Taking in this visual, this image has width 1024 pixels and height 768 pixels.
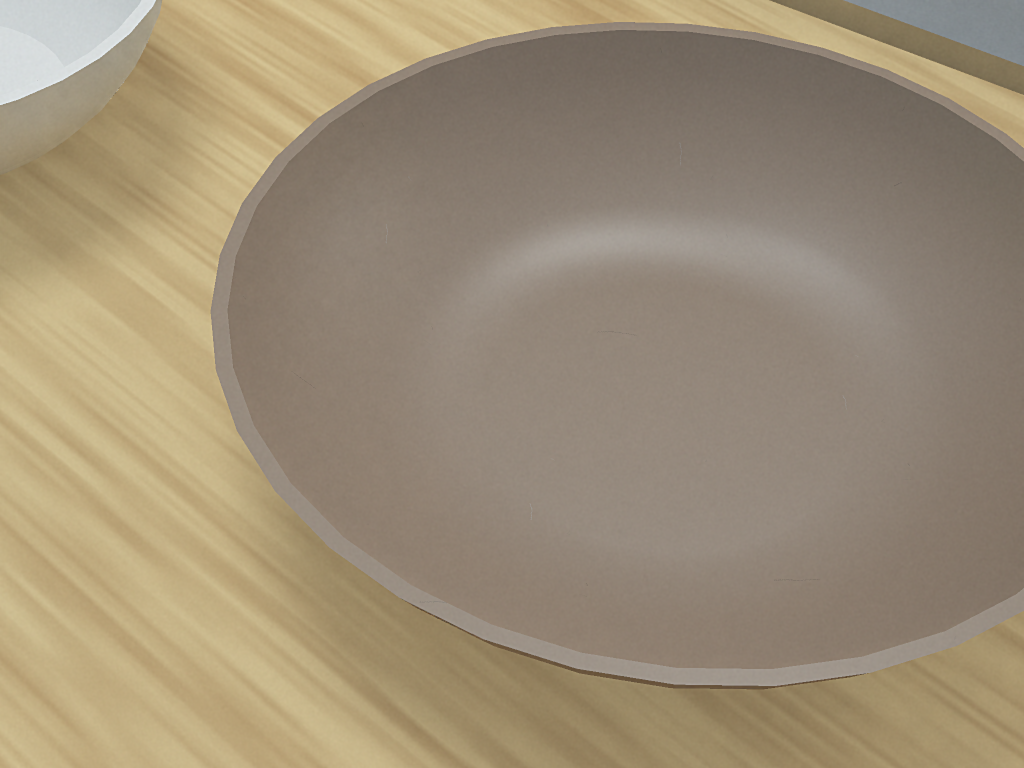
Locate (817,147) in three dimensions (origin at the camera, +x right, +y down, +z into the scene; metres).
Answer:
(0.066, -0.051, 0.369)

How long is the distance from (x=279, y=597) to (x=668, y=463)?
7.8 centimetres

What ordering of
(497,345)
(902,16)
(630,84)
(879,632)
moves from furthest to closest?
(902,16) > (630,84) > (497,345) > (879,632)

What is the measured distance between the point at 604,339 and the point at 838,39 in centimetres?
13.0

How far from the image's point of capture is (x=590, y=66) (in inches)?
14.65

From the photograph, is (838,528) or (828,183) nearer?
(838,528)

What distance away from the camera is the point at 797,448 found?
1.087 ft

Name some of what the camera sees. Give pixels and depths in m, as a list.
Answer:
- bowl (647, 352): 0.348 m

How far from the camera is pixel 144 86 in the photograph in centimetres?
41.0

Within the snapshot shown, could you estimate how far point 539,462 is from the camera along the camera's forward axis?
1.072ft

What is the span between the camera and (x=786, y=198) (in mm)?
370

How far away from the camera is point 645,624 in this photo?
29.6cm

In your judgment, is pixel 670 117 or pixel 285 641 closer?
pixel 285 641

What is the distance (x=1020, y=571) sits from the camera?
28.3 centimetres

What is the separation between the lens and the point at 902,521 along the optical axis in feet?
1.039

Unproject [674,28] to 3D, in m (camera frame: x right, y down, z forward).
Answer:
(0.035, -0.077, 0.372)

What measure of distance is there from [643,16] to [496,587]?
0.194m

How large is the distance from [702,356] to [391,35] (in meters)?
0.133
